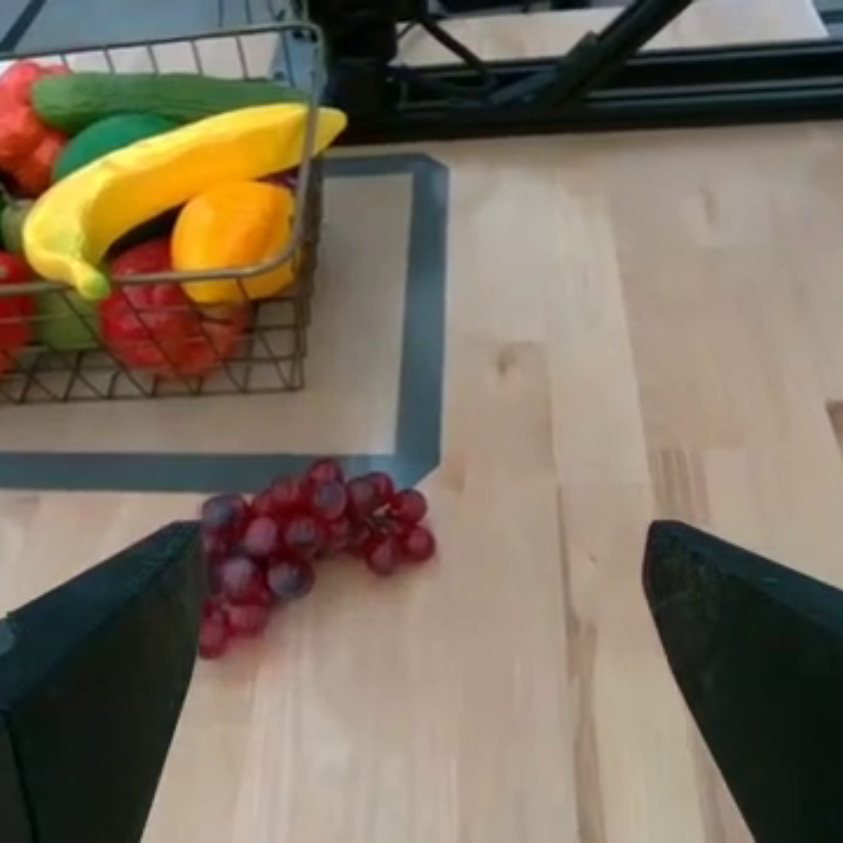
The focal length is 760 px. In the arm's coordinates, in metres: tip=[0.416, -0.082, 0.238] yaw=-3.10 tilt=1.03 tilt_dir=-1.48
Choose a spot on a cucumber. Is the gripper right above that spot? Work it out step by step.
Cucumber: pixel (76, 97)
Where the gripper would land: below the image
Error right in the image: about -0.174 m
Error up in the image: about 0.352 m
Image right, in the arm's axes = (cos(yaw), sin(yaw)) = (cos(-3.10), sin(-3.10)) = (-0.999, -0.042)
Image up, in the arm's axes = (-sin(yaw), cos(yaw)) = (0.042, -0.999)
Move = error right * image right + error up * image up = -0.174 * (-0.999, -0.042) + 0.352 * (0.042, -0.999) = (0.189, -0.344) m
New position = tip + move = (0.416, -0.082) + (0.189, -0.344) = (0.605, -0.426) m
Distance to move = sqrt(0.189^2 + (-0.344)^2) = 0.393 m
Lined up (within 0.02 m)? 0.393 >= 0.02, so no
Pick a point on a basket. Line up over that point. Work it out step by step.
Basket: pixel (232, 350)
Where the gripper would land: below the image
Error right in the image: about -0.105 m
Error up in the image: about 0.272 m
Image right, in the arm's axes = (cos(yaw), sin(yaw)) = (cos(-3.10), sin(-3.10)) = (-0.999, -0.042)
Image up, in the arm's axes = (-sin(yaw), cos(yaw)) = (0.042, -0.999)
Move = error right * image right + error up * image up = -0.105 * (-0.999, -0.042) + 0.272 * (0.042, -0.999) = (0.116, -0.267) m
New position = tip + move = (0.416, -0.082) + (0.116, -0.267) = (0.532, -0.349) m
Distance to move = sqrt(0.116^2 + (-0.267)^2) = 0.291 m
Lined up before moving (within 0.02 m)? 0.291 >= 0.02, so no
